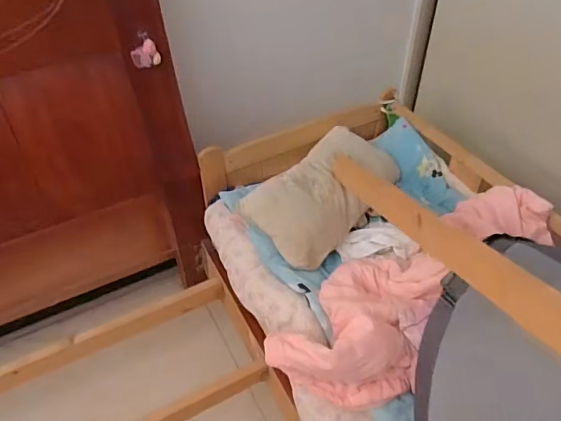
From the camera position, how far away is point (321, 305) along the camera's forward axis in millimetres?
1002

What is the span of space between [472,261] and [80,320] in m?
1.448

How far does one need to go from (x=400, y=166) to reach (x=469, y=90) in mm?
493

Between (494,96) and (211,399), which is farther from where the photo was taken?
(494,96)

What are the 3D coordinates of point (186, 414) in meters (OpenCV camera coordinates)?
(-0.223, 0.484, 1.097)

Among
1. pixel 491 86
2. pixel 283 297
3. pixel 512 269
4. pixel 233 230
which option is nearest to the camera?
pixel 512 269

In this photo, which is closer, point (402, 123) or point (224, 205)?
point (224, 205)

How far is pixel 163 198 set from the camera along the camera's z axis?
129.5 cm

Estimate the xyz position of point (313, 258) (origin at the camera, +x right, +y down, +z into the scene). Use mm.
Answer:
(82, 118, 1142)

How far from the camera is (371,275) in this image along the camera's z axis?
1.104 m

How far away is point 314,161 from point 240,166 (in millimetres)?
208

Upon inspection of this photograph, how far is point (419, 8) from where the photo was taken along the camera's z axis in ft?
5.179

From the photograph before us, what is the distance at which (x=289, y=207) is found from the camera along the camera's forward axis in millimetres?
1124

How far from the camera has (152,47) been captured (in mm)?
1072

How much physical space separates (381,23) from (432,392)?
123.4cm

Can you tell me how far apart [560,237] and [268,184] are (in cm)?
71.1

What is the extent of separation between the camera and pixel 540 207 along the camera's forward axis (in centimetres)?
106.3

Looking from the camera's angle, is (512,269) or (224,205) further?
(224,205)

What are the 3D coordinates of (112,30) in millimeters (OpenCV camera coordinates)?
(-372, -399, 1028)

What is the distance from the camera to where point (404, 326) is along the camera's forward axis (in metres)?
0.950

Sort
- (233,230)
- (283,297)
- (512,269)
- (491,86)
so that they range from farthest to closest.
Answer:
(491,86) > (233,230) > (283,297) > (512,269)

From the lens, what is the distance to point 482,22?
1483mm

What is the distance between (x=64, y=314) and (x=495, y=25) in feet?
5.757
